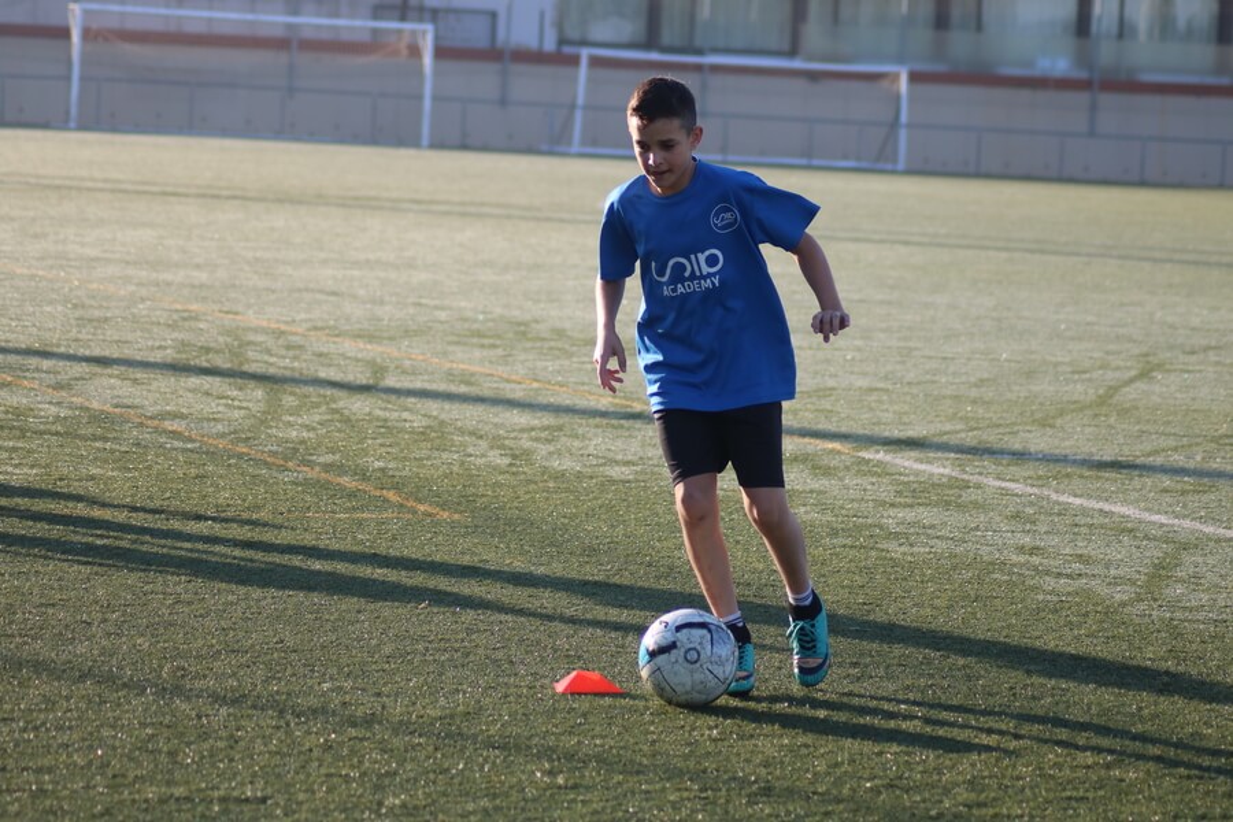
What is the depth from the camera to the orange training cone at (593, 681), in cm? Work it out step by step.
Edge pixels: (554, 689), (624, 690)
True span parallel to the image plane: about 18.3 cm
Apparent span = sqrt((624 - 554)^2 + (690 - 689)^2) = 70 px
Focal length: about 3100 px
Distance from the camera = focal length * true span / apparent span = 3100 * 18.3 / 70 = 810.4 cm
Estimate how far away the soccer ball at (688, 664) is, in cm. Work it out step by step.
Edge pixels: (637, 655), (738, 655)
True span parallel to the image plane: about 25.9 cm
Apparent span = 738 - 637 = 101 px
Distance from the camera = focal length * true span / apparent span = 3100 * 25.9 / 101 = 795.0 cm
